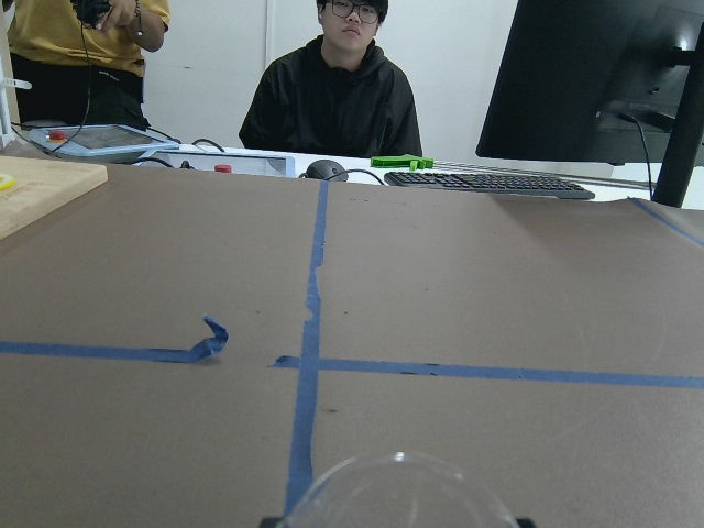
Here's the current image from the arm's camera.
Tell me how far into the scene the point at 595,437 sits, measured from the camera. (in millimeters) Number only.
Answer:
236
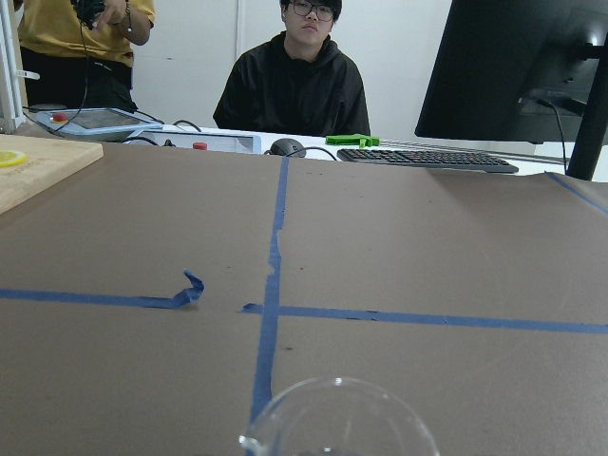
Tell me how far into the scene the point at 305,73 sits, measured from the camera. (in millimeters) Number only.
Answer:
1525
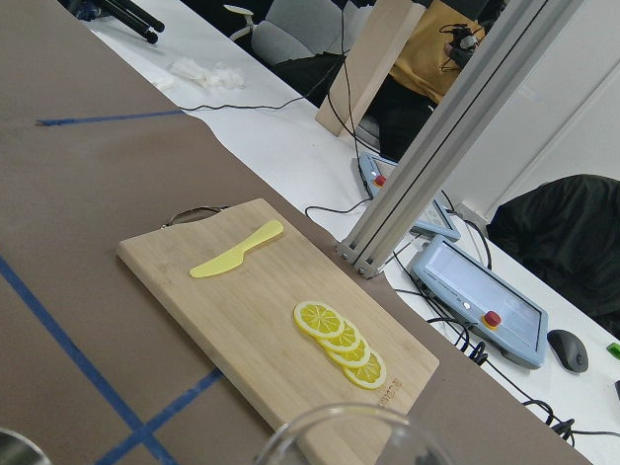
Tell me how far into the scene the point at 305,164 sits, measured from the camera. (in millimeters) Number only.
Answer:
1095
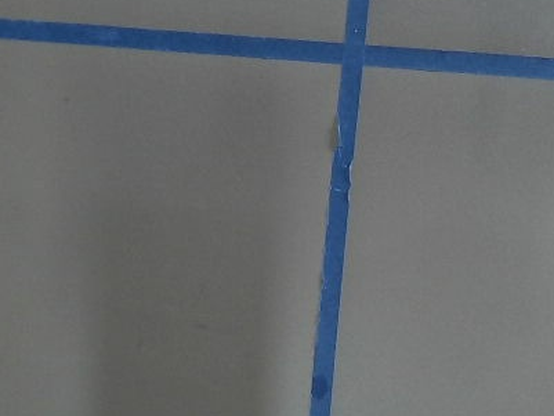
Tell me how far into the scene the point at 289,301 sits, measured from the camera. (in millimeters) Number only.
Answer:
316
